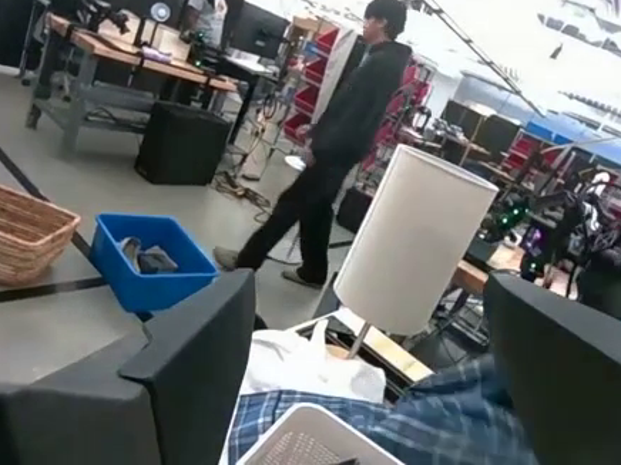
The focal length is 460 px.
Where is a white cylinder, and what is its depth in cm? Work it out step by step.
Location: (432, 201)
Edges: (369, 323), (449, 164)
Apparent size = sqrt((449 - 369)**2 + (323 - 164)**2) = 178 px
Physical size ~ 25.0 cm
Distance = focal length * physical size / apparent size = 460 * 25.0 / 178 = 64.6 cm
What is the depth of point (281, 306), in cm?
265.9
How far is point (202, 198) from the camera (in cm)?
363.3
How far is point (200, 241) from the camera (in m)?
2.983
